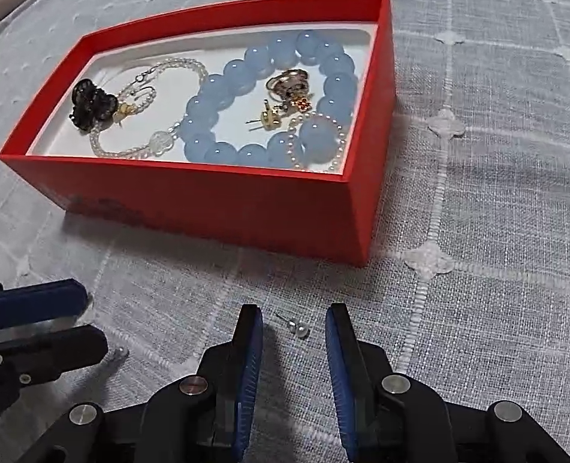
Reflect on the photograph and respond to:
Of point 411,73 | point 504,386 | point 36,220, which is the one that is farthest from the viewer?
point 36,220

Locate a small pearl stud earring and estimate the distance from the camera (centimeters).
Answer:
(297, 328), 13.0 centimeters

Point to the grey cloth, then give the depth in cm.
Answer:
(564, 189), 12.0 cm

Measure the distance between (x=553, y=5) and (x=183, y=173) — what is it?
0.257 meters

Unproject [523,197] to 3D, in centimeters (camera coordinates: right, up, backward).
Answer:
(9.4, 1.3, -12.5)

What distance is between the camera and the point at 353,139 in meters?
0.092

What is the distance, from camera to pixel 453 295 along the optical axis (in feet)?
0.386

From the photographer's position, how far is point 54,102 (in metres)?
0.170

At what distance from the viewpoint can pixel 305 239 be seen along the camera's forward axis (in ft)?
0.410

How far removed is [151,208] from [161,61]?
8.0 centimetres

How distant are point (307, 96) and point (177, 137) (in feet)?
0.173

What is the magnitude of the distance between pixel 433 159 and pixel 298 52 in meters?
0.071

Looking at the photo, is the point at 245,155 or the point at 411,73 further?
the point at 411,73

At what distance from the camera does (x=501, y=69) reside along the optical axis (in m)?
0.154

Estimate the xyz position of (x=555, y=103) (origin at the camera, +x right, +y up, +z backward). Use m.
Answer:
(0.130, 0.061, -0.136)

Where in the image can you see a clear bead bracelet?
(150,144)

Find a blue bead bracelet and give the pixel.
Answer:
(258,99)

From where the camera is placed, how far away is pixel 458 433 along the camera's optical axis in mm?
65

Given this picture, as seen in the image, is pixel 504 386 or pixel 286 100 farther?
pixel 286 100

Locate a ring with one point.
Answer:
(288, 84)

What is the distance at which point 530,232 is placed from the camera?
0.118 meters

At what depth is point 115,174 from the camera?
0.123 meters

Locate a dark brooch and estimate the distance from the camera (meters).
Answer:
[92,102], 0.156 meters
